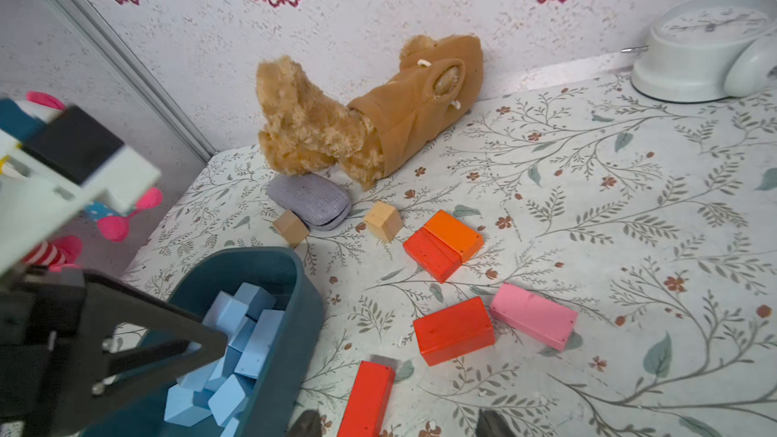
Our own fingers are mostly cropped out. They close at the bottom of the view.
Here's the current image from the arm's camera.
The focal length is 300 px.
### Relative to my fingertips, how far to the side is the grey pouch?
Looks like 11.9 centimetres to the left.

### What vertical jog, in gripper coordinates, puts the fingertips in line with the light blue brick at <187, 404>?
Move the gripper 14.5 centimetres down.

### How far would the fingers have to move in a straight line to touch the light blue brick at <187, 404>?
Estimated at 27.4 centimetres.

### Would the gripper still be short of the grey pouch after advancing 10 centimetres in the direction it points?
Yes

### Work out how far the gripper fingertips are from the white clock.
I estimate 44.0 centimetres.

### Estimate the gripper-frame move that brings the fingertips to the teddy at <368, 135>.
Move 3.9 centimetres to the left, 5.2 centimetres up and 31.0 centimetres forward.

